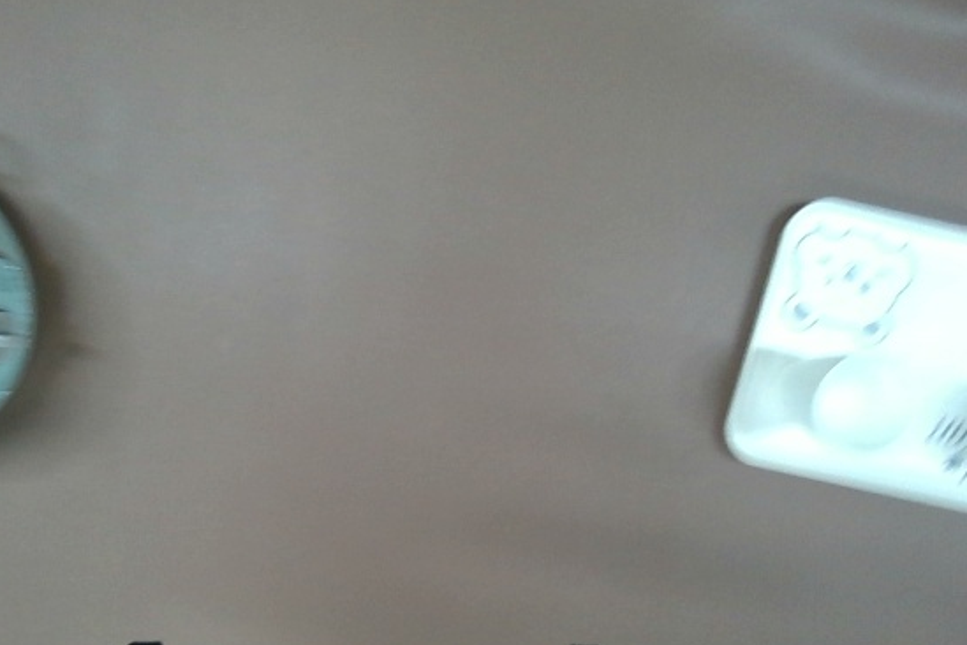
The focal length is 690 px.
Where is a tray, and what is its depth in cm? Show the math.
Location: (826, 275)
Endpoints: (841, 483), (901, 213)
Apparent size = √((901 − 841)² + (483 − 213)²) = 277 px
Actual size ≈ 22.8 cm
Depth = focal length × actual size ÷ apparent size = 690 × 22.8 ÷ 277 = 56.8 cm
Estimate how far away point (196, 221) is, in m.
0.563
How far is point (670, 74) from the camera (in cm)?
54.3
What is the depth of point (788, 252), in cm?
55.8
